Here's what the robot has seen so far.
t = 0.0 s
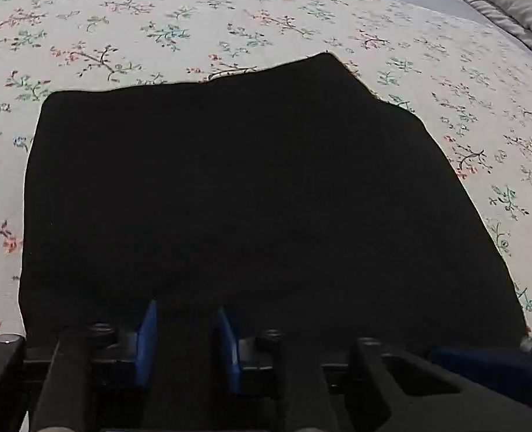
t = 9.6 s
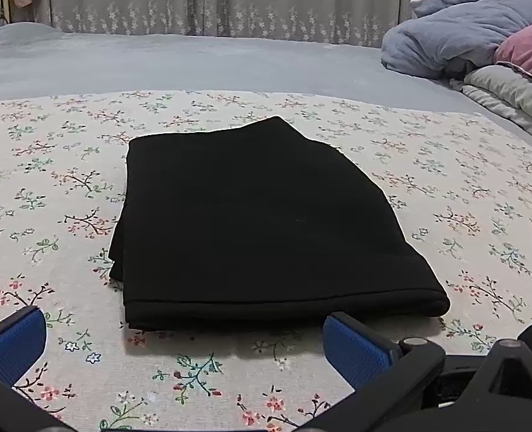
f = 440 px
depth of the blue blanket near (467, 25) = 0.972 metres
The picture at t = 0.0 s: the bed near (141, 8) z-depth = 0.368 metres
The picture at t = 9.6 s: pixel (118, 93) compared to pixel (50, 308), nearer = pixel (50, 308)
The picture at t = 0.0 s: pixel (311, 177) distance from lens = 0.219 metres
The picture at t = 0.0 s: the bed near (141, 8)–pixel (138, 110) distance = 0.215 metres
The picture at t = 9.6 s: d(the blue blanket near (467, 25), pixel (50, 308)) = 1.132 metres
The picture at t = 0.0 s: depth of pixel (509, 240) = 0.253 metres
